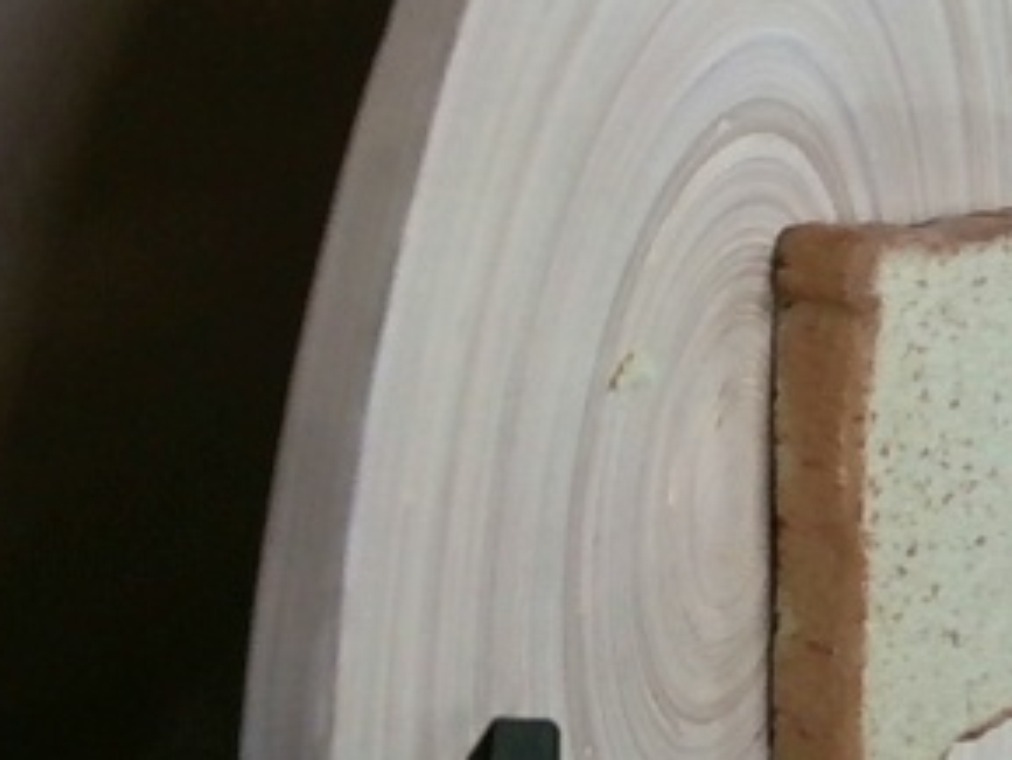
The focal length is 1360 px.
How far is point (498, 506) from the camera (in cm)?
14.2
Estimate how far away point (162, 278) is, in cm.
14.2
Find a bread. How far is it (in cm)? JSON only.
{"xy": [968, 358], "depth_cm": 22.8}
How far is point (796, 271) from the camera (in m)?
0.210
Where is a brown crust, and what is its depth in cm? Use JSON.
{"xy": [828, 260], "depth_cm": 20.7}
